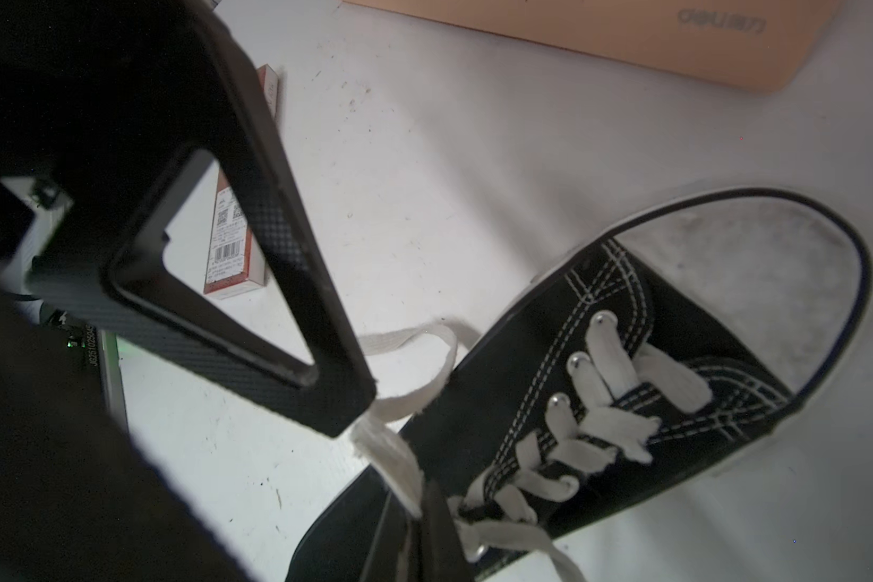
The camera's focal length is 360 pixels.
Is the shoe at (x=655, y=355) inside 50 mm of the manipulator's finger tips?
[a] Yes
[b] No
b
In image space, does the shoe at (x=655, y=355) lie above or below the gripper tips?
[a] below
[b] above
b
